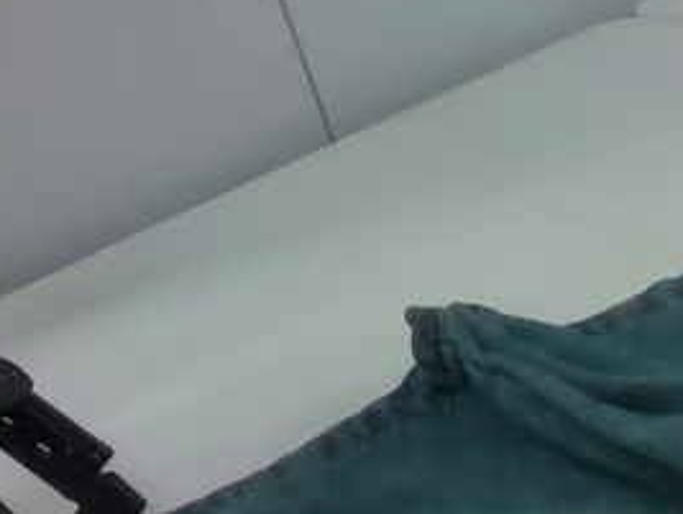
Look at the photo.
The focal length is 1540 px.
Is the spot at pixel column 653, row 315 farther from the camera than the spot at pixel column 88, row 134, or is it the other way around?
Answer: The spot at pixel column 88, row 134
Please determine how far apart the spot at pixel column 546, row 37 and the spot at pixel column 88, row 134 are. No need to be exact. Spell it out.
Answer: Twenty-nine centimetres
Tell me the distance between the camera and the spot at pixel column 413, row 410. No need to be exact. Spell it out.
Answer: Fifty-four centimetres
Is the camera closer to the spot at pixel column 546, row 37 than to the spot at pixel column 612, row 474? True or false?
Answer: False
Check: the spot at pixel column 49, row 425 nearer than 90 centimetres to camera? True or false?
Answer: True
